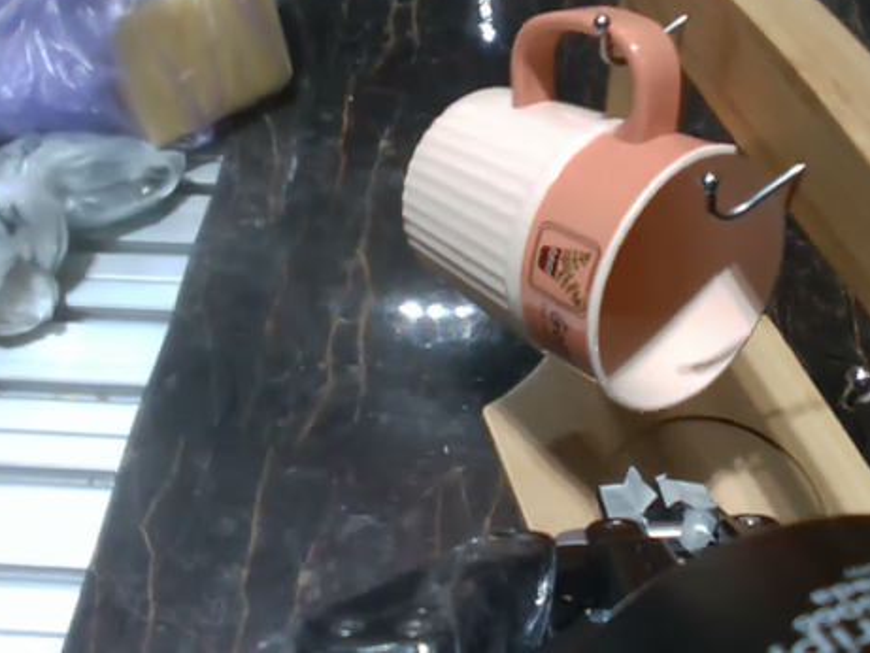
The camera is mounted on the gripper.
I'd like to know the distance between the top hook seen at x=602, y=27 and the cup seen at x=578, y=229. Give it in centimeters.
5.5 centimeters.

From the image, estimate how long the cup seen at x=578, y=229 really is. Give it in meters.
0.122 meters.

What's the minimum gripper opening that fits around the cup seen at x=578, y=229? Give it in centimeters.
8.2 centimeters.

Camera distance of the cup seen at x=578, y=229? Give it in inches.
9.2 inches.

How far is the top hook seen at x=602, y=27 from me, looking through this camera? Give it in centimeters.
23.2 centimeters.

